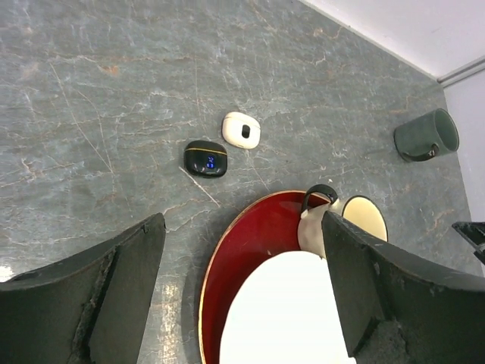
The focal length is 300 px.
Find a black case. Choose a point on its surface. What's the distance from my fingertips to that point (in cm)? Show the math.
Where the fingertips would meet: at (243, 220), depth ≈ 14.9 cm
Black case: at (205, 158), depth ≈ 34.7 cm
Forward = object depth - fingertip depth = 34.7 - 14.9 = 19.8 cm
Right of the fingertips ≈ -4.6 cm
Down from the fingertips ≈ -4.7 cm
Distance = sqrt(forward^2 + right^2 + down^2) = sqrt(19.8^2 + (-4.6)^2 + (-4.7)^2) = 20.9 cm
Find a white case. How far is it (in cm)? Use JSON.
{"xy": [242, 130], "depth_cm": 38.4}
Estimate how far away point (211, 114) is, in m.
0.39
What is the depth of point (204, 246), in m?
0.34
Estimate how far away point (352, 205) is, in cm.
37.5
